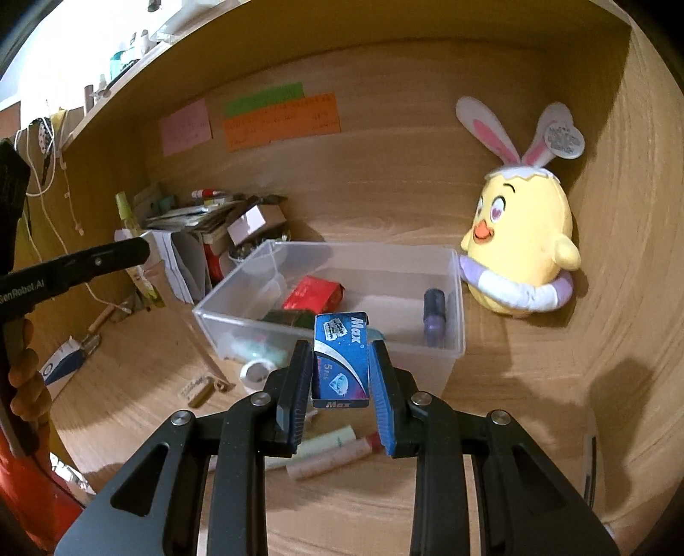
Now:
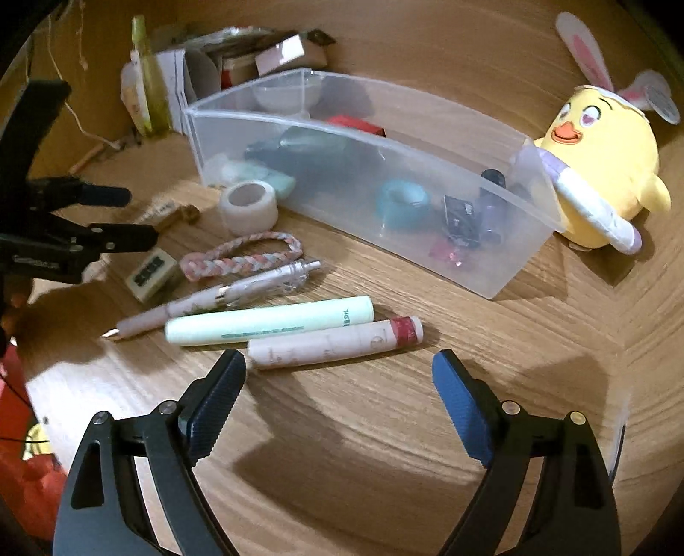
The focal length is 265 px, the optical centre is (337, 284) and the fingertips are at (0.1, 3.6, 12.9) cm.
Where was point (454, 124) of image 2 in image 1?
[394, 261]
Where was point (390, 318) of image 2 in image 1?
[365, 435]
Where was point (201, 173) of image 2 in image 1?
[215, 349]
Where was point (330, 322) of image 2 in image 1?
[330, 447]
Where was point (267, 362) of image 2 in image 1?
[299, 475]
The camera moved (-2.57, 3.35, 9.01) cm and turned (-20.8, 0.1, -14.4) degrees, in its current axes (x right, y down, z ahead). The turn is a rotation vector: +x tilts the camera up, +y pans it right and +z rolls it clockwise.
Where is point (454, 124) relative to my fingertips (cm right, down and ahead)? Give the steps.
Same point in image 1: (394, 261)
Lens distortion: too large to triangulate
Depth ≈ 20.4 cm
Right of the camera ≈ 11.4 cm
Down from the camera ≈ -15.5 cm
From the fingertips = (right, down, depth) − fingertips = (11.4, -15.5, 20.4) − (0.1, 3.6, 12.9) = (11.3, -19.1, 7.5) cm
If I closed now, would that point be between the fingertips? no
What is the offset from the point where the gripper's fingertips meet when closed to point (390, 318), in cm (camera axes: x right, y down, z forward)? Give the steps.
Same point in image 1: (365, 435)
Lens distortion: significant, but it mostly cancels in the depth
With the camera's turn undone = (365, 435) rotated by (20.8, -0.1, 14.4) degrees = (339, 328)
Disparity in x = 339 − 390 = -51 px
Pixels from centre = 339 − 337 = 2 px
Depth = (focal length × move right − pixels from centre × move ahead) ÷ disparity = (265 × (-2.57) − 2 × 9.01) ÷ (-51) = (-681.05 − 18.02) ÷ (-51) = -699.07 ÷ (-51) = 13.7 cm
Right of the camera = (x − centre x) × depth ÷ focal length = (390 − 337) × 13.7 ÷ 265 = 2.7 cm
Down from the camera = (y − centre y) × depth ÷ focal length = (318 − 284) × 13.7 ÷ 265 = 1.8 cm
From the fingertips = (right, down, depth) − fingertips = (2.7, 1.8, 13.7) − (0.1, 3.6, 12.9) = (2.6, -1.8, 0.8) cm
If I closed now, would that point be between the fingertips? maybe
